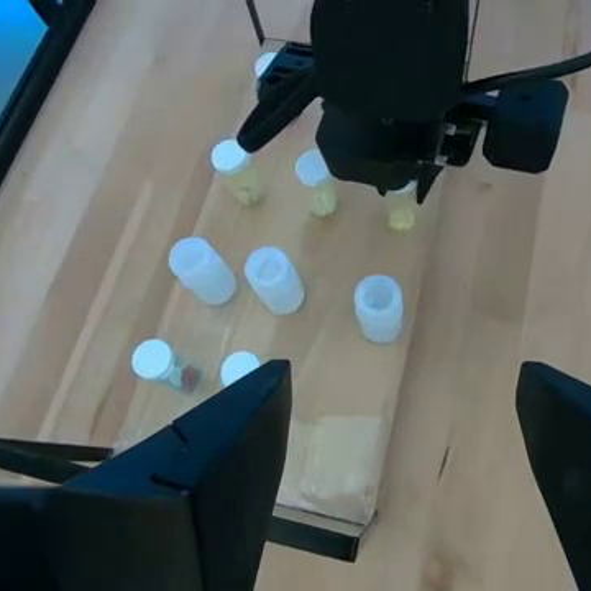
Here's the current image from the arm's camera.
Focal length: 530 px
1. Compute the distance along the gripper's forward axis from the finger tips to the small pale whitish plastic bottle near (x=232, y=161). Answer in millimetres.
Estimated 311 mm.
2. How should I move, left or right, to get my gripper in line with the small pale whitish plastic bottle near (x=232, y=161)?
Left, that's it.
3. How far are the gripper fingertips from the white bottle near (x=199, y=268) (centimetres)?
approx 29.1 cm
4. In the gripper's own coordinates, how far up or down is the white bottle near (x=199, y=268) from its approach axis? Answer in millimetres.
The gripper should go 51 mm down.
